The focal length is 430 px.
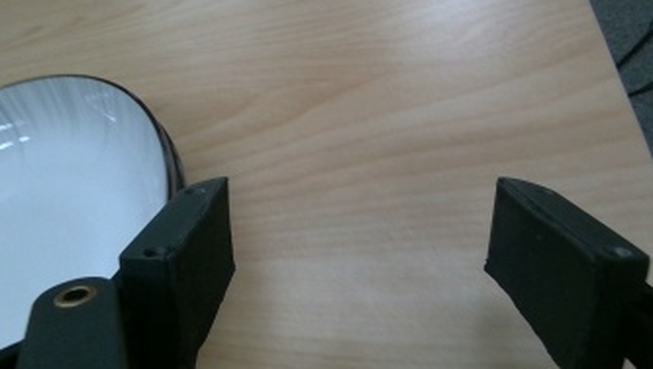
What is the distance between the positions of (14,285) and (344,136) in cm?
14.7

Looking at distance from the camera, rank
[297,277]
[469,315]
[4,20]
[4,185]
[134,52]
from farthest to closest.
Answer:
[4,20]
[134,52]
[4,185]
[297,277]
[469,315]

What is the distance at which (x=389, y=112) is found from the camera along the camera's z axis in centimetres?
17.9

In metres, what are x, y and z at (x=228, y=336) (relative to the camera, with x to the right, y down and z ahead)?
(-0.033, 0.052, 0.145)

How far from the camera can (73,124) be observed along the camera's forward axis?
0.611 feet

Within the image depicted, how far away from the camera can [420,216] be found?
0.150 meters

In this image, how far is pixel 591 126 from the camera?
0.497ft

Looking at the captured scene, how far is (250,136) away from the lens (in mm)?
192

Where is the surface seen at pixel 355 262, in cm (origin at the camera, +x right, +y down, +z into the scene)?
(1.0, 2.7, 14.8)

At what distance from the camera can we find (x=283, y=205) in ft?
0.551

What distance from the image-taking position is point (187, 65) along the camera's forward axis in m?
0.232

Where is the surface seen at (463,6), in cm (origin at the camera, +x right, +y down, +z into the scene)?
(6.5, -8.4, 20.1)

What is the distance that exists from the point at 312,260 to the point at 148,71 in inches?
6.19

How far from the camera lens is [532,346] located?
12.1 centimetres

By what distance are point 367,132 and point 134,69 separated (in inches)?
5.93

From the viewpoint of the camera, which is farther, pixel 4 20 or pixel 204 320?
pixel 4 20

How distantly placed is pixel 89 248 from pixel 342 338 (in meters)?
0.108

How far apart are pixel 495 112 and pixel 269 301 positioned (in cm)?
11.1

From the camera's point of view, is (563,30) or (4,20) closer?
(563,30)

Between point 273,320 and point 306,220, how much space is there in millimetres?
38

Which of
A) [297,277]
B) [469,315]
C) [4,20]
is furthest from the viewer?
[4,20]

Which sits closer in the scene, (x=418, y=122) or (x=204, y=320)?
(x=204, y=320)

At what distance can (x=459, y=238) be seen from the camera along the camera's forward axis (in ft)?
0.468
